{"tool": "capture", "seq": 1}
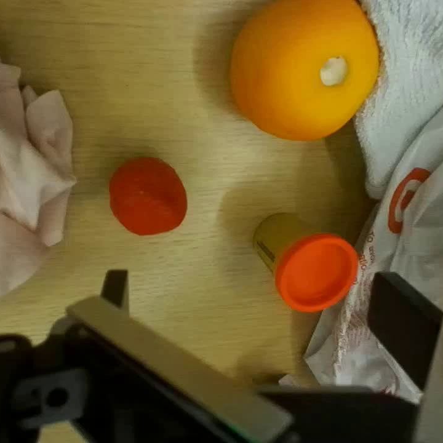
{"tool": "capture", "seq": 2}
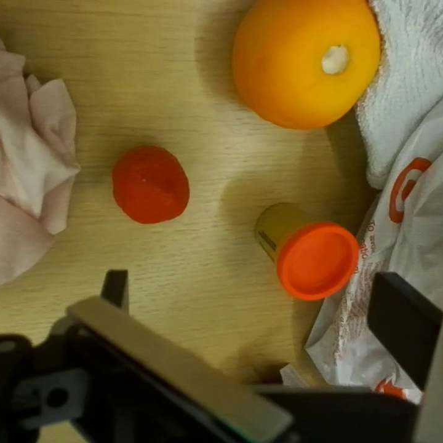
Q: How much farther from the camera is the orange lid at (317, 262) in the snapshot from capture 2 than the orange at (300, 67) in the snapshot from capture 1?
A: 7.0 cm
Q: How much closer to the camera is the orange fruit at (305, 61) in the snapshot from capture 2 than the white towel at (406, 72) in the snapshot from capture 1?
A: 3.5 cm
